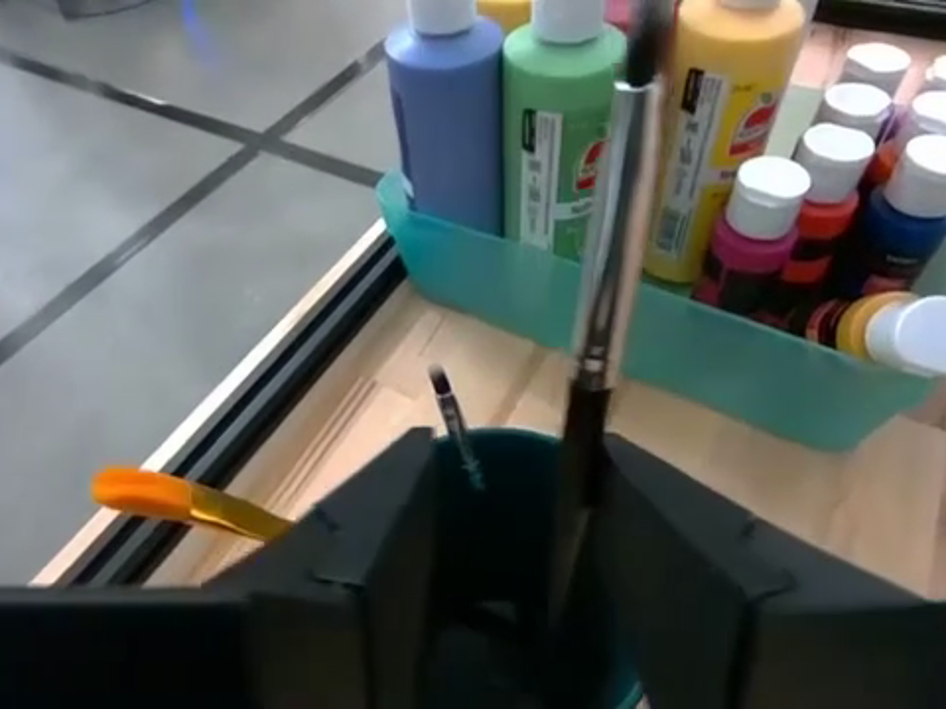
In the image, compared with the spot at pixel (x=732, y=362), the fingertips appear lower.
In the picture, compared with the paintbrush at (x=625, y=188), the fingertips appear lower.
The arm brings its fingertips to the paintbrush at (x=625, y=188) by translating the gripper 9 millimeters to the right, 49 millimeters up and 21 millimeters back.
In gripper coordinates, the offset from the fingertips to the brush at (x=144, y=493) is 67 millimeters to the left, 7 millimeters down and 3 millimeters forward.
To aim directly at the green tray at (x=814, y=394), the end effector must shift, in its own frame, down.
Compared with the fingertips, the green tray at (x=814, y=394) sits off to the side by 133 millimeters to the right.
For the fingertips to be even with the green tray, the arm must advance 138 millimeters.
